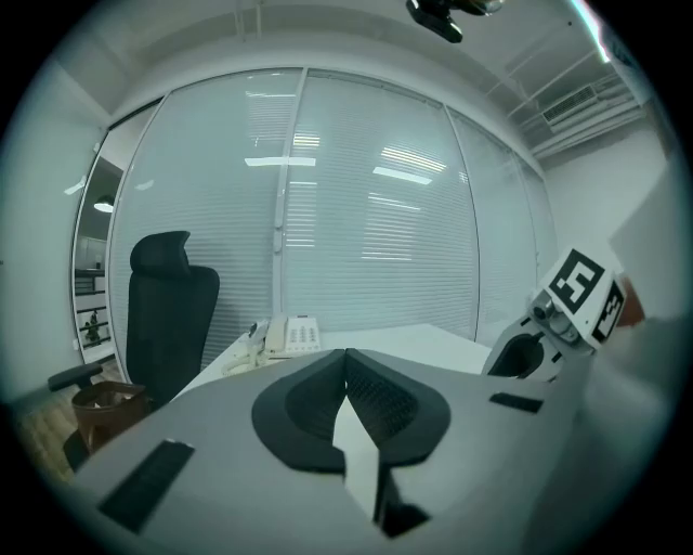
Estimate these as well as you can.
Is it the case that the spot at x=419, y=281 is closer to the camera than the spot at x=267, y=237? no
Between the spot at x=474, y=226 and the spot at x=302, y=306, which is at greater depth? spot at x=474, y=226
Tell me if the spot at x=391, y=239 is nearer to the camera than 1000 mm. yes
Depth of the spot at x=425, y=203 from the viewer, in mm? Leave out the unit. 772
Depth reading at the spot at x=453, y=248, in mm? Leave out the unit. 805
I'm wondering how far the spot at x=302, y=306 is from the spot at x=391, y=239. In mm, please. Leave out the unit. 488
What is the direct line distance between the spot at x=453, y=248 and the spot at x=267, y=237, in mm? Leave out the unit. 929
